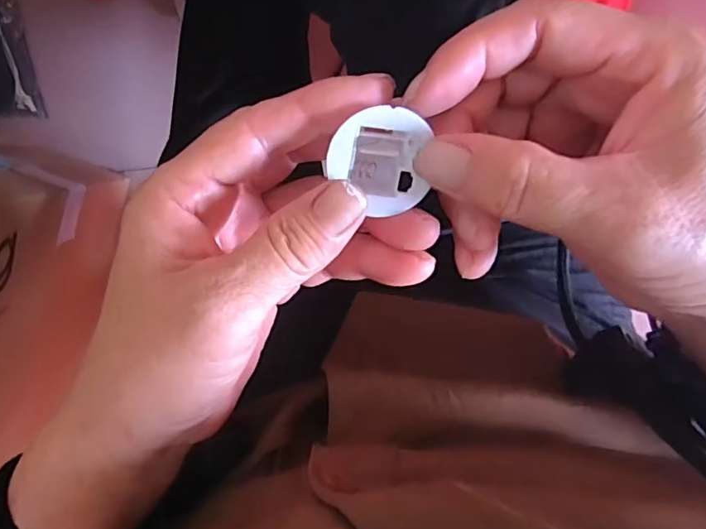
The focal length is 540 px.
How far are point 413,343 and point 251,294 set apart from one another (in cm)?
11.8

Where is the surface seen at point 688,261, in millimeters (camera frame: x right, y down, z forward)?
(82, -2, 150)

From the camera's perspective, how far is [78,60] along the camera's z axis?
65.3 cm

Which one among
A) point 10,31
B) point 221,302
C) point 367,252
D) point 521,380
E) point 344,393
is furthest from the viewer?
point 10,31

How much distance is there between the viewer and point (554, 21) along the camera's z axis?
15.1 cm

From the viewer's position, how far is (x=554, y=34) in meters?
0.152

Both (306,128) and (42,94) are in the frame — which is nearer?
(306,128)

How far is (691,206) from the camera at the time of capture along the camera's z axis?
0.147 metres

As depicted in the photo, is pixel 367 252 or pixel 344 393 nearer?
pixel 367 252

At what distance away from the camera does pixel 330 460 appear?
177 mm

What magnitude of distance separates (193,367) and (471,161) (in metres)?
0.094

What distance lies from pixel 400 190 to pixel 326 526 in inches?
3.70

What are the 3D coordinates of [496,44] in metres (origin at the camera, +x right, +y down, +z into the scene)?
(0.039, -0.062, 0.152)

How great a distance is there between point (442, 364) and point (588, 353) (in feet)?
0.199

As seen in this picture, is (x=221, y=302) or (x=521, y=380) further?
(x=521, y=380)

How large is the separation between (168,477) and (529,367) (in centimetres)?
15.8

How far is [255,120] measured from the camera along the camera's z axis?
15.8cm

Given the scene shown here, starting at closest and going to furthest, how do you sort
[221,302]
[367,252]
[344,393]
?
1. [221,302]
2. [367,252]
3. [344,393]

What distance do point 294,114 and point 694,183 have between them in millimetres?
105

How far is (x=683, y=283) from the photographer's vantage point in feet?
0.505

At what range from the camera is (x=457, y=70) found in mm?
153

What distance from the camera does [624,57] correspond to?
0.498ft

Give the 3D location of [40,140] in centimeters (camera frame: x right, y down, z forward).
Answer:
(-41.9, -16.5, 65.6)
